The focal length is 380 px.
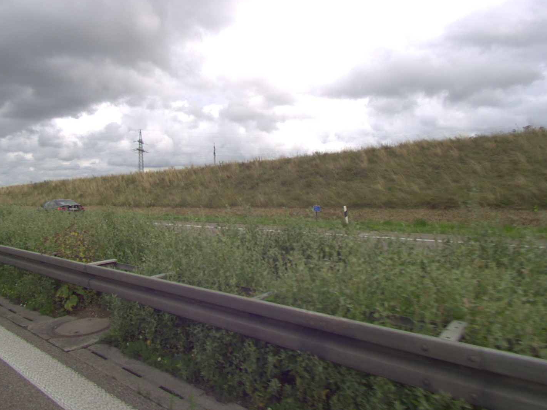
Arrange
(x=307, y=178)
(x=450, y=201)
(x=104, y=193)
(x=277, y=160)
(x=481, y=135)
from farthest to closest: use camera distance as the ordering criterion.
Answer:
(x=104, y=193)
(x=277, y=160)
(x=307, y=178)
(x=481, y=135)
(x=450, y=201)

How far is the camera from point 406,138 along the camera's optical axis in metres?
27.8

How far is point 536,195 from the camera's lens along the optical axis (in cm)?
1892

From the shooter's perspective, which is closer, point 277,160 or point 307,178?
point 307,178

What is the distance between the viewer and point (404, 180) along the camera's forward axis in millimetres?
23963

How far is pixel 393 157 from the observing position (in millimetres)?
27095

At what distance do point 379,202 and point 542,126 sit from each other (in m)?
10.7

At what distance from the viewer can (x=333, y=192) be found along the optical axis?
25967 mm

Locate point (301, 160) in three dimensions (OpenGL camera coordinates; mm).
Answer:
(2292, 3678, -32686)

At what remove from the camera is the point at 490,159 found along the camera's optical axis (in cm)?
2254

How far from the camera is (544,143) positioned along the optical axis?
22.0 metres

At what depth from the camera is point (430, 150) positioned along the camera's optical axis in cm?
2601

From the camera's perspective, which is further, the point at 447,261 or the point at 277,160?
the point at 277,160

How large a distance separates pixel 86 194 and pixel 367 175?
129 ft

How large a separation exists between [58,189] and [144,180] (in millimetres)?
21927

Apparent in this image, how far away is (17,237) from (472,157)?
2351cm

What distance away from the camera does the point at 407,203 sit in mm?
22073

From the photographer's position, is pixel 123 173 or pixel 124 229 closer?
pixel 124 229

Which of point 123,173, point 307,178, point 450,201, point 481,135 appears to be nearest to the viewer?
point 450,201

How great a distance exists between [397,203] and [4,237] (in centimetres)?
1947

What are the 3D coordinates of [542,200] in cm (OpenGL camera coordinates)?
(1229, 23, -1867)

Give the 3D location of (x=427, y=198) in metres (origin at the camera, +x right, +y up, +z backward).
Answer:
(8.39, 0.36, -21.80)

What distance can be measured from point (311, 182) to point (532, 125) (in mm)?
13358
